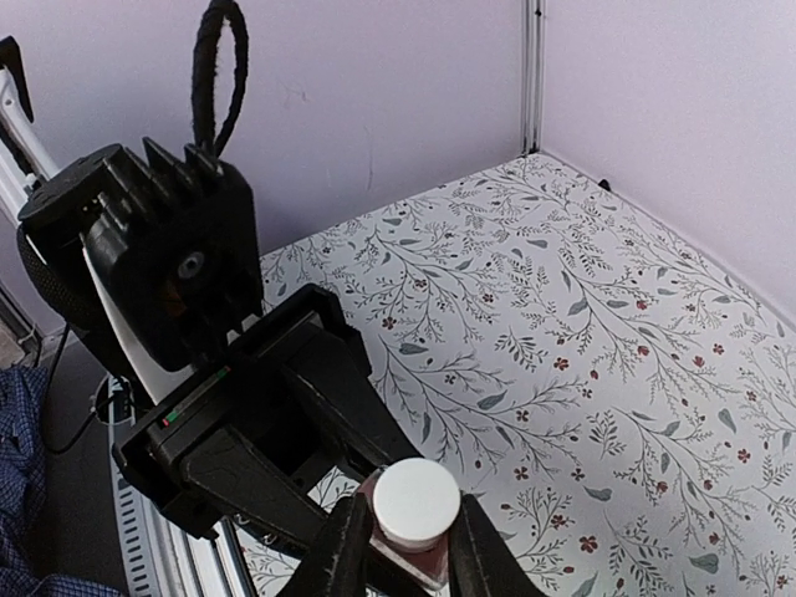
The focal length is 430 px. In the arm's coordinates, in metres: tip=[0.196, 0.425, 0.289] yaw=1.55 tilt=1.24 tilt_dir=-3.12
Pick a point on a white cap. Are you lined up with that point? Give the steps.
White cap: at (416, 494)
Where the gripper would land if it went straight down: (405, 513)
Error right in the image ≈ 0.005 m
Error up in the image ≈ -0.005 m (measured parallel to the ground, though from here the point appears above the landing spot)
Image right, in the arm's axes = (cos(yaw), sin(yaw)) = (cos(1.55), sin(1.55)) = (0.021, 1.000)
Image up, in the arm's axes = (-sin(yaw), cos(yaw)) = (-1.000, 0.021)
Move = error right × image right + error up × image up = 0.005 × (0.021, 1.000) + (-0.005) × (-1.000, 0.021) = (0.005, 0.005) m
New position = tip + move = (0.196, 0.425) + (0.005, 0.005) = (0.201, 0.430) m
Length of the move = √(0.005² + 0.005²) = 0.007 m
Lined up (within 0.02 m)? 0.007 < 0.02, so yes
